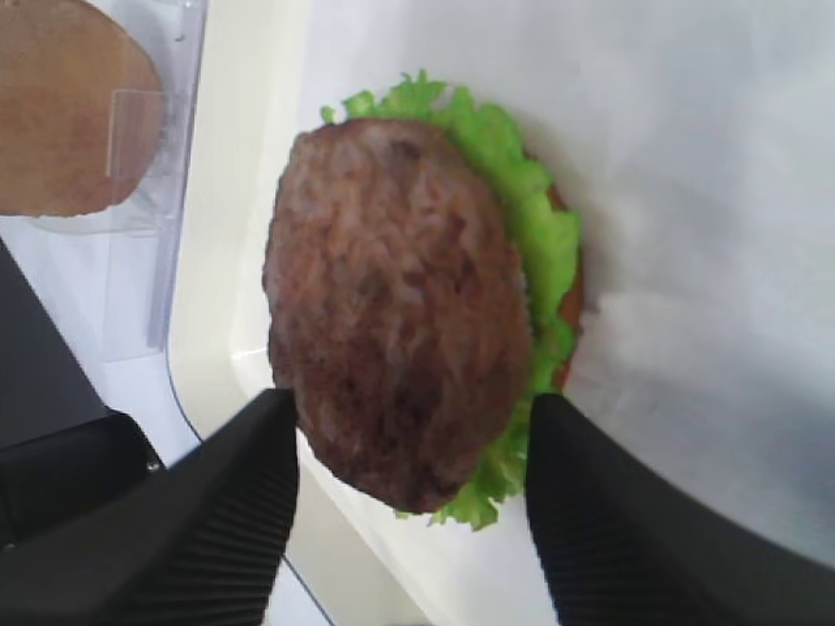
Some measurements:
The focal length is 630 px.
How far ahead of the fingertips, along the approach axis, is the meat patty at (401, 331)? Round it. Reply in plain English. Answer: In the gripper's forward direction, the gap from the tips to the meat patty at (401, 331) measures 0.02 m.
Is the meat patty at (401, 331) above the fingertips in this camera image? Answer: Yes.
